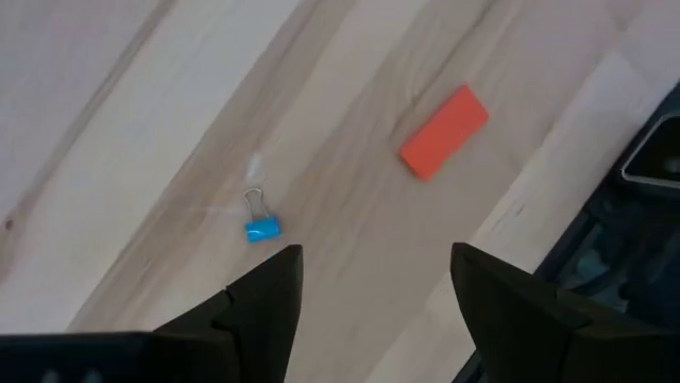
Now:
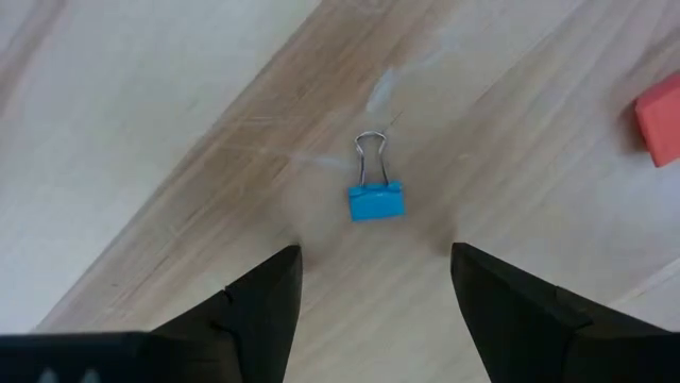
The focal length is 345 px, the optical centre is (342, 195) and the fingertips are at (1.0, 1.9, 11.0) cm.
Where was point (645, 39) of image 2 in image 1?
[393, 116]
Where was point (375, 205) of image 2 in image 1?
[263, 231]
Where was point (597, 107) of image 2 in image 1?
[381, 155]
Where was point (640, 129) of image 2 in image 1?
[411, 164]
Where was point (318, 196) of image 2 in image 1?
[227, 232]
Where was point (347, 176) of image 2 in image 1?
[243, 217]
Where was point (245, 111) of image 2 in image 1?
[176, 189]
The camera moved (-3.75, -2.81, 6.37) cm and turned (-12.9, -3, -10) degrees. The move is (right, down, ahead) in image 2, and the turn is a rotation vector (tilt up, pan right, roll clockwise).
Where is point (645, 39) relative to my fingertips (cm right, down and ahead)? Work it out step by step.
Match in image 1: (393, 116)
Lens distortion: small
Corrected for the turn = (393, 116) rotated by (12.9, 3, 10) degrees = (438, 40)
Disparity in x = 438 - 645 = -207 px
Pixels from centre = 438 - 342 = 96 px
Depth = (focal length * move right - pixels from centre * move ahead) / disparity = (345 * (-3.75) - 96 * 6.37) / (-207) = (-1293.75 - 611.52) / (-207) = -1905.27 / (-207) = 9.2 cm
Right of the camera = (x - centre x) * depth / focal length = (645 - 342) * 9.2 / 345 = 8.1 cm
Down from the camera = (y - centre y) * depth / focal length = (39 - 195) * 9.2 / 345 = -4.2 cm
Offset = (right, down, depth) - fingertips = (8.1, -4.2, 9.2) - (1.0, 1.9, 11.0) = (7.1, -6.1, -1.8) cm
Between the fingers? no
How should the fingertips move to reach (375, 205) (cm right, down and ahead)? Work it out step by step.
Match in image 1: (263, 231)
Lens distortion: small
Corrected for the turn = (263, 231) rotated by (12.9, 3, 10) degrees = (283, 141)
Disparity in x = 283 - 375 = -92 px
Pixels from centre = 283 - 342 = -59 px
Depth = (focal length * move right - pixels from centre * move ahead) / disparity = (345 * (-3.75) - (-59) * 6.37) / (-92) = (-1293.75 - (-375.83)) / (-92) = -917.92 / (-92) = 10.0 cm
Right of the camera = (x - centre x) * depth / focal length = (375 - 342) * 10.0 / 345 = 1.0 cm
Down from the camera = (y - centre y) * depth / focal length = (205 - 195) * 10.0 / 345 = 0.3 cm
Offset = (right, down, depth) - fingertips = (1.0, 0.3, 10.0) - (1.0, 1.9, 11.0) = (0.0, -1.6, -1.0) cm
Between the fingers? no
